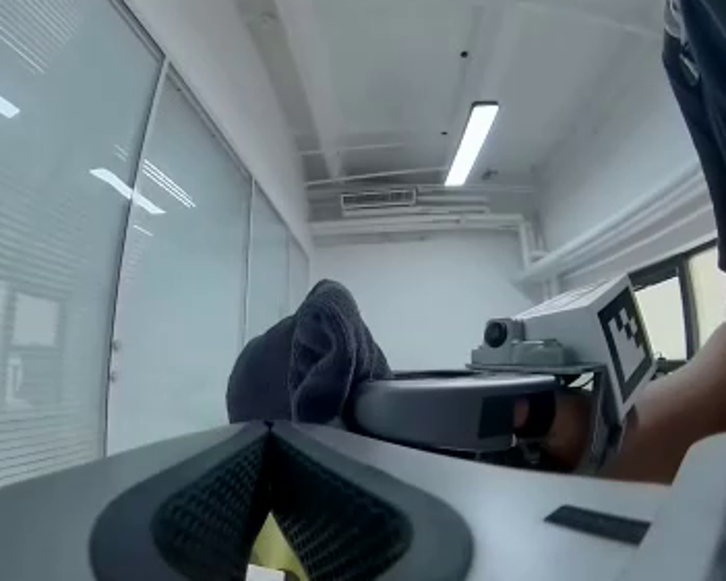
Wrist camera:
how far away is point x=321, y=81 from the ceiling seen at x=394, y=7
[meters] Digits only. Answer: 0.79
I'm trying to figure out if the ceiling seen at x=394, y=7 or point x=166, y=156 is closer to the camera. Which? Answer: point x=166, y=156
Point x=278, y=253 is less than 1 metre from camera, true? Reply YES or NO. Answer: NO
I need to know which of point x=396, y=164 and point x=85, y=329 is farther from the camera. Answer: point x=396, y=164
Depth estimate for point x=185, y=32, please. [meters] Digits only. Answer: 1.00
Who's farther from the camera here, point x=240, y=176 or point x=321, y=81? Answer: point x=321, y=81
